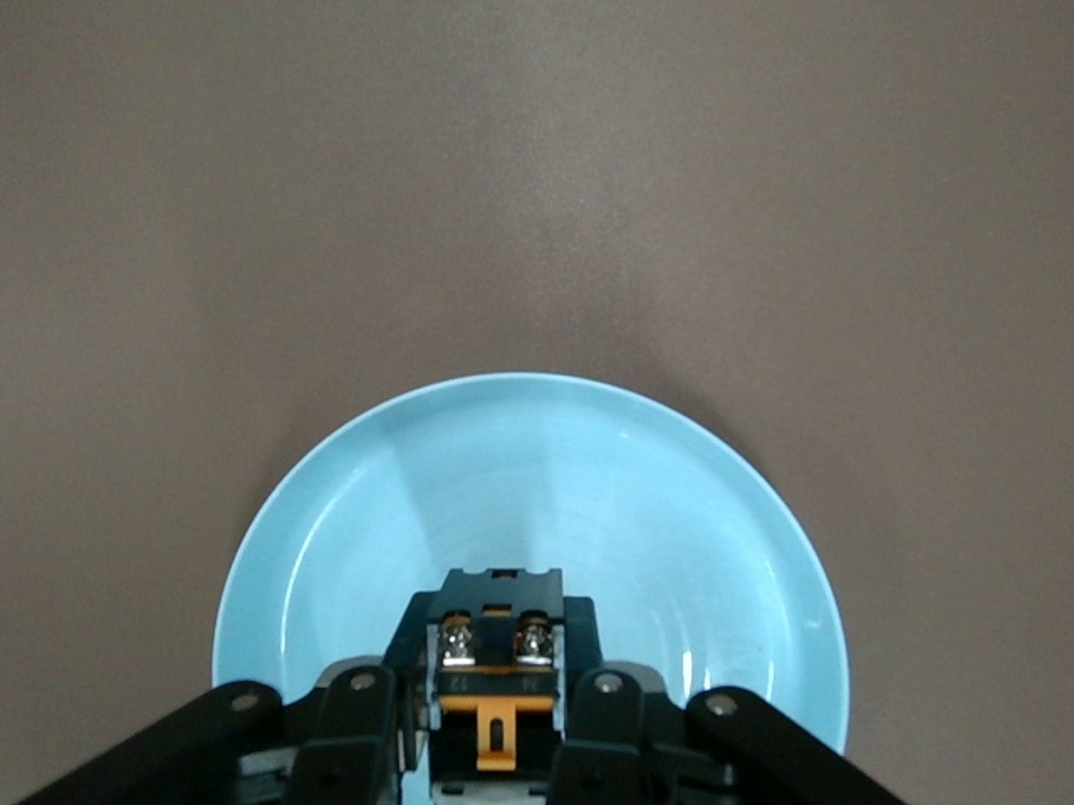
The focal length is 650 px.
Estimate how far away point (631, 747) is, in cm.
9.3
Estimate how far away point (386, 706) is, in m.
0.110
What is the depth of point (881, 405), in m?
0.198
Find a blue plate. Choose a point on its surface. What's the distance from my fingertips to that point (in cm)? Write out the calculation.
Where the fingertips would meet: pixel (501, 655), depth ≈ 16.4 cm
Blue plate: pixel (487, 470), depth ≈ 20.1 cm
Forward = object depth - fingertip depth = 20.1 - 16.4 = 3.7 cm
Right of the fingertips ≈ -0.7 cm
Down from the fingertips ≈ -4.4 cm
Distance = √(forward² + right² + down²) = √(3.7² + (-0.7)² + (-4.4)²) = 5.8 cm
